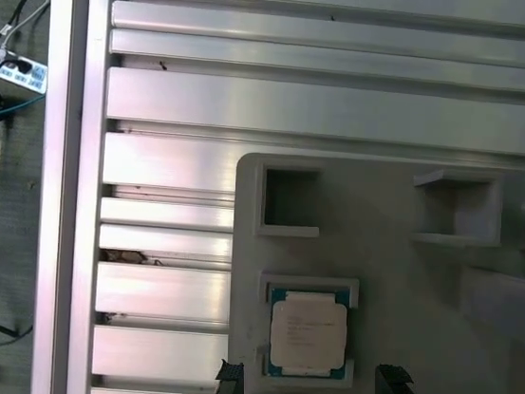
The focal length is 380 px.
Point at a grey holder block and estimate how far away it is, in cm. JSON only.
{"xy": [462, 199], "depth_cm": 21.9}
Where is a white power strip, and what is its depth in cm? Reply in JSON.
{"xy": [34, 80], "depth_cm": 100.9}
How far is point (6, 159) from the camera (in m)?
1.035
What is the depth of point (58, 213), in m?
0.229
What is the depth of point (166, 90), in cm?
22.8
